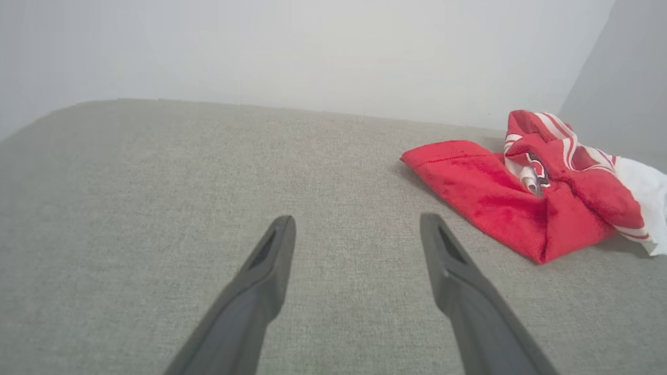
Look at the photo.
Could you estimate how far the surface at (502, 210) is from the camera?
About 26.6 centimeters.

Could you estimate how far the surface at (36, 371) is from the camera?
About 17.8 centimeters.

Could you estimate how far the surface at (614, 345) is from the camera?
About 20.0 centimeters.

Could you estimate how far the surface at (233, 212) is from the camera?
About 27.0 centimeters.

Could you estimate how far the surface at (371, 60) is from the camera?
About 58.4 centimeters.

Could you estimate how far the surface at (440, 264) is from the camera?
About 8.2 centimeters.

